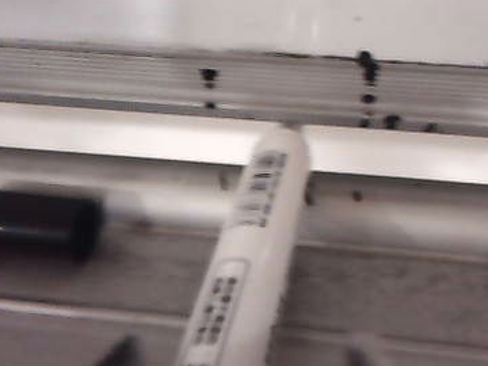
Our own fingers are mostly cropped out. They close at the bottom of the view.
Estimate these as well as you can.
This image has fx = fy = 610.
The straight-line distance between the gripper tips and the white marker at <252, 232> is 0.028 metres.
